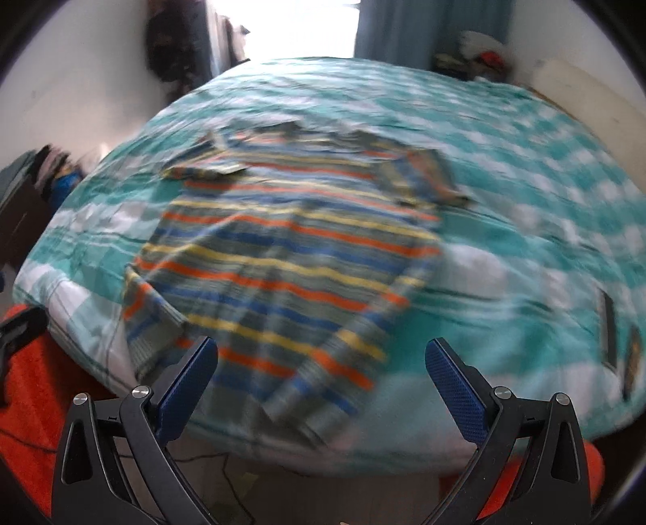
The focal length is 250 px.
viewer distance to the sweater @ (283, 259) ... 253 millimetres
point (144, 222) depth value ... 295 millimetres
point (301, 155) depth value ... 396 millimetres
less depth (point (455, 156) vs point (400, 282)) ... Point (400, 282)
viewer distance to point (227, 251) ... 258 millimetres
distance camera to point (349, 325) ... 213 millimetres
